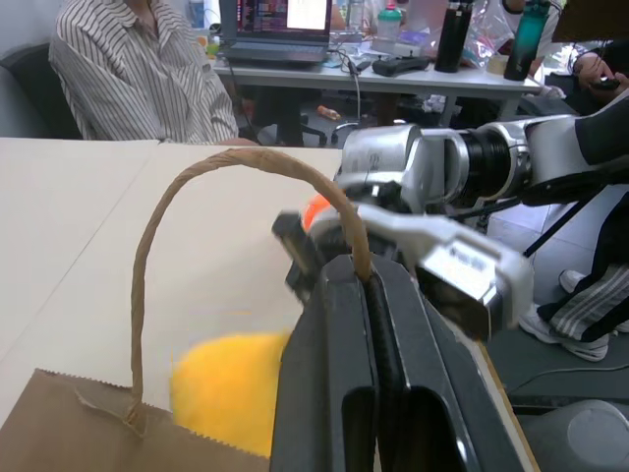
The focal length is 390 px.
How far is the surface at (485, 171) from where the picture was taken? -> 12.5 in
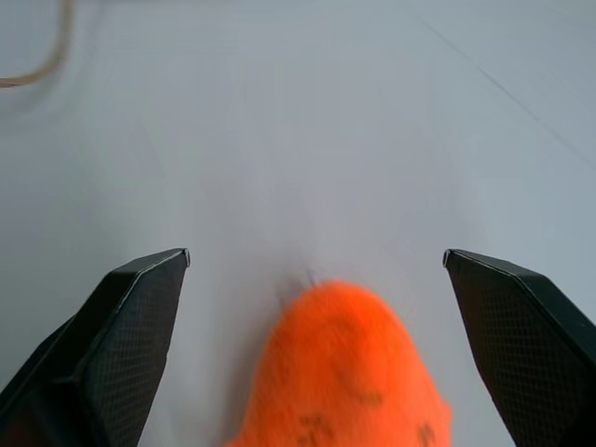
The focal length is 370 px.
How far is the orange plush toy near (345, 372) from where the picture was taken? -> 4.8 in
